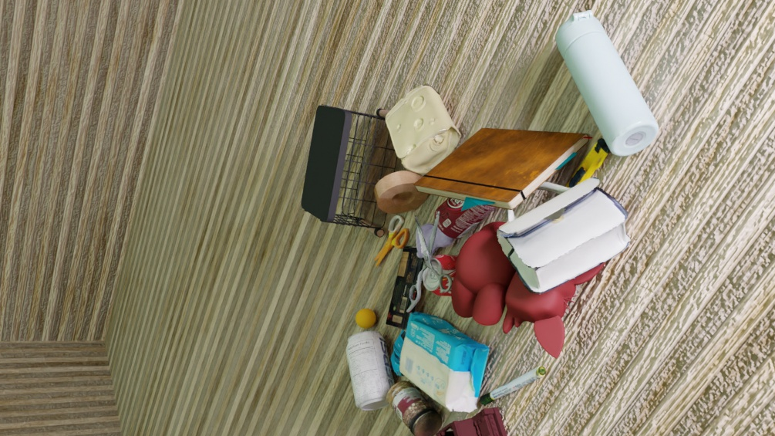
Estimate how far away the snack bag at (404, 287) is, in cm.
128.9
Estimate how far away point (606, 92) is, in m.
0.887
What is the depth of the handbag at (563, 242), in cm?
92.4
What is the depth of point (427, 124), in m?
1.197
